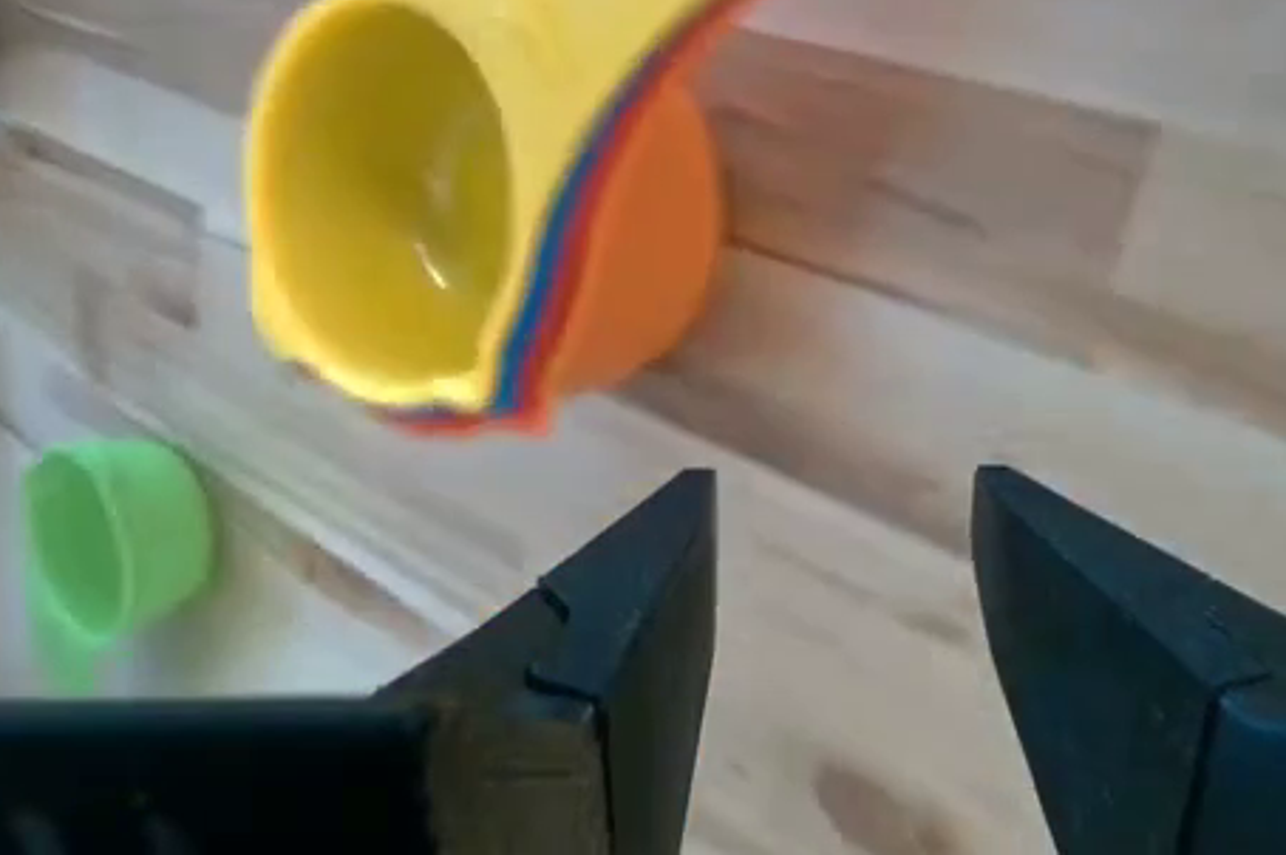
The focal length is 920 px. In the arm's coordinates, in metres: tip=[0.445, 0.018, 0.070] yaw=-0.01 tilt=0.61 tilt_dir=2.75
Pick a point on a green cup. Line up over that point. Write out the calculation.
Green cup: at (117, 505)
Where the gripper would land: (1043, 402)
Error right in the picture ≈ -0.264 m
Error up in the picture ≈ -0.055 m
Picture right, in the arm's axes = (cos(yaw), sin(yaw)) = (cos(-0.01), sin(-0.01)) = (1.000, -0.010)
Picture up, in the arm's axes = (-sin(yaw), cos(yaw)) = (0.010, 1.000)
Move = error right × picture right + error up × picture up = -0.264 × (1.000, -0.010) + (-0.055) × (0.010, 1.000) = (-0.265, -0.052) m
Goal = tip + move = (0.445, 0.018) + (-0.265, -0.052) = (0.180, -0.034) m
Distance to move = √((-0.265)² + (-0.052)²) = 0.270 m
Already lined up (within 0.02 m)? 0.270 ≥ 0.02, so no
